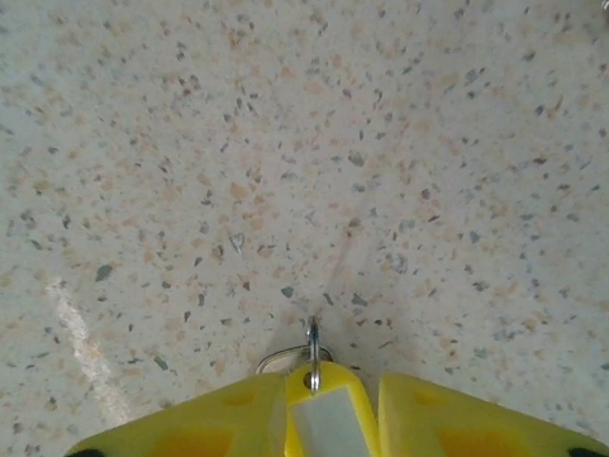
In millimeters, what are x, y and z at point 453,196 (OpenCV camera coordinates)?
(39, -8, 128)

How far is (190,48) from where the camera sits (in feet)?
0.485

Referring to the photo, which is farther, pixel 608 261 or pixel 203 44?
pixel 203 44

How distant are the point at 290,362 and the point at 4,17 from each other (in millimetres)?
140

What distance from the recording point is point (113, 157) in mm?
140

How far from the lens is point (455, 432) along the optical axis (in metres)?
0.071

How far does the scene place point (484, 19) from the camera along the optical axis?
5.57 inches

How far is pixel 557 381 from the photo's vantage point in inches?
4.46

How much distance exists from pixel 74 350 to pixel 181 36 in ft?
0.308

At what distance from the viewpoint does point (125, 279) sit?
0.130 m

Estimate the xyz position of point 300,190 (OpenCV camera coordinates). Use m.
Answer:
(-0.001, -0.010, 0.132)

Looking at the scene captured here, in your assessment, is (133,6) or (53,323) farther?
(133,6)

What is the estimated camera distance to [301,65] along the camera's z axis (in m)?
0.143

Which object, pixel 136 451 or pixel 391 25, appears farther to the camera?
pixel 391 25

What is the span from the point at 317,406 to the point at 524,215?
70 mm

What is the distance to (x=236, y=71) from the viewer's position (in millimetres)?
144

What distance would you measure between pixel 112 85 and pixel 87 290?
6.1 cm
